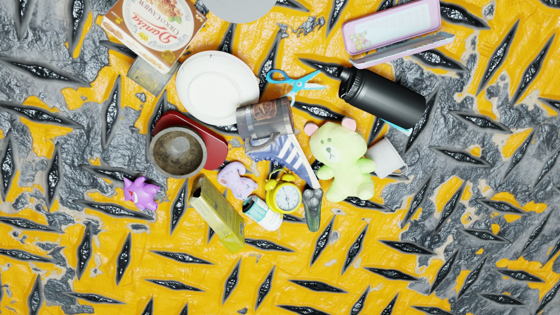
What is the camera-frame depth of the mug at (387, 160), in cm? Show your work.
Edge pixels: (374, 144), (393, 172)
Real size across the view ≈ 8.3 cm
Size in the image = √((393 - 374)² + (172 - 144)²) = 34 px
Focal length ≈ 400 px
Distance = focal length × real size / size in the image = 400 × 8.3 / 34 = 97.6 cm
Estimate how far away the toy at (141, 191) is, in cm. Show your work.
Edge pixels: (123, 188), (159, 188)
Real size across the view ≈ 8.7 cm
Size in the image = 159 - 123 = 36 px
Distance = focal length × real size / size in the image = 400 × 8.7 / 36 = 96.7 cm
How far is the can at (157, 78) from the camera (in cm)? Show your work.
Edge pixels: (178, 61), (154, 95)
Real size across the view ≈ 8.6 cm
Size in the image = √((178 - 154)² + (95 - 61)²) = 42 px
Distance = focal length × real size / size in the image = 400 × 8.6 / 42 = 81.9 cm
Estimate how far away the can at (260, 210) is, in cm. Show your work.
Edge pixels: (244, 200), (280, 226)
Real size across the view ≈ 11.1 cm
Size in the image = √((280 - 244)² + (226 - 200)²) = 44 px
Distance = focal length × real size / size in the image = 400 × 11.1 / 44 = 100.9 cm
